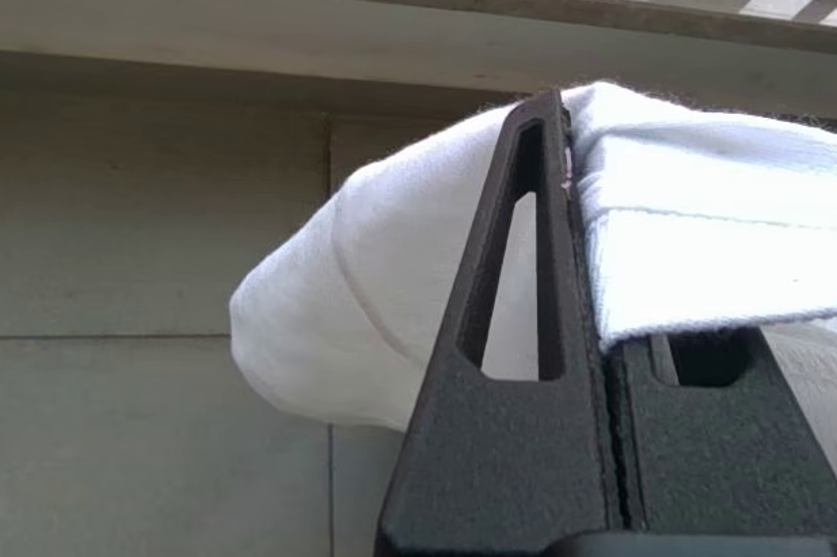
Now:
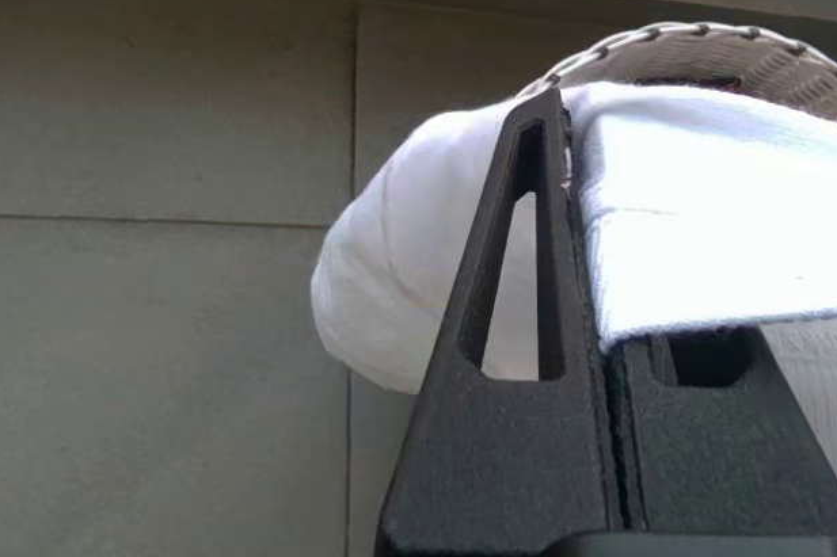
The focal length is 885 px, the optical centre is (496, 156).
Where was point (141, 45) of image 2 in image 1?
[123, 167]
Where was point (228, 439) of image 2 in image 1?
[210, 554]
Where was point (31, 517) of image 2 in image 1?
out of view
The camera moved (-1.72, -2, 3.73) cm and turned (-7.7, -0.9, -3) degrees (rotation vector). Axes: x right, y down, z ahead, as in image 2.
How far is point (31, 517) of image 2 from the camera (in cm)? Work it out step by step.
In image 1: out of view, so can't triangulate
Depth by eye ≈ 72.0 cm
